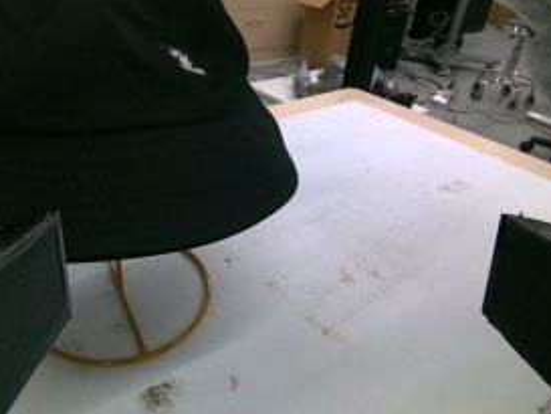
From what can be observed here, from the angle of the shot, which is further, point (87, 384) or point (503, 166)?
point (503, 166)

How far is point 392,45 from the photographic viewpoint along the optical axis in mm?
3399

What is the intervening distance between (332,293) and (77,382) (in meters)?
0.23

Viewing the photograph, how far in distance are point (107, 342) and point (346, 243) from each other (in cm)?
26.3

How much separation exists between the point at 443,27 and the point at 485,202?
3625mm

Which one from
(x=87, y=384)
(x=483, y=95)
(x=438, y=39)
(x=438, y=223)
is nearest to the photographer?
(x=87, y=384)

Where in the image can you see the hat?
(85, 93)

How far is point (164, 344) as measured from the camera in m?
0.34

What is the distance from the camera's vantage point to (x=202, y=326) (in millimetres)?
363

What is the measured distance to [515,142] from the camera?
2617 mm

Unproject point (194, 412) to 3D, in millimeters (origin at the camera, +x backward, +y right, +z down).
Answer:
(-299, -56, 143)

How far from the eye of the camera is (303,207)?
53.4cm

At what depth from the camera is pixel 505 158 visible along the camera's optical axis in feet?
2.36

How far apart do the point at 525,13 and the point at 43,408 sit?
1.396 feet

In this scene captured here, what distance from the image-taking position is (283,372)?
337 mm

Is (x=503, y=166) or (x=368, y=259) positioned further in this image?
(x=503, y=166)

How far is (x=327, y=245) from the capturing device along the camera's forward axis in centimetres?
47.6

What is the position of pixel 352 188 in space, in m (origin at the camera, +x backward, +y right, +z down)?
(-0.584, 0.098, -0.024)
